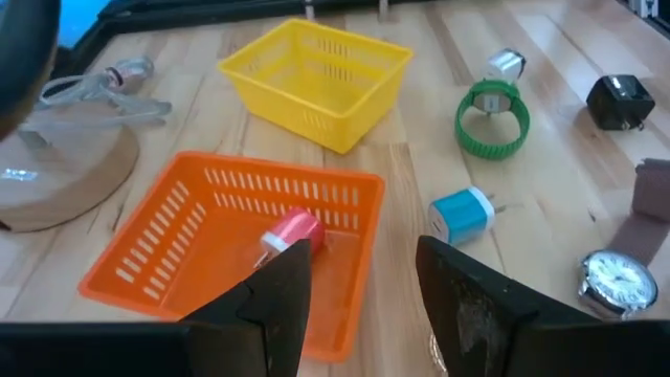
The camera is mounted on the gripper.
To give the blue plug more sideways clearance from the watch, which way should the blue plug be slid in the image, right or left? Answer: Left
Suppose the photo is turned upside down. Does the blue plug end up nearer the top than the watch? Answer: No
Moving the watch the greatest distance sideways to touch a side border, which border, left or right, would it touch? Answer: Left
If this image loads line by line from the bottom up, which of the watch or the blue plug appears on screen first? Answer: The watch
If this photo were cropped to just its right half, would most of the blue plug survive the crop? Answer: Yes
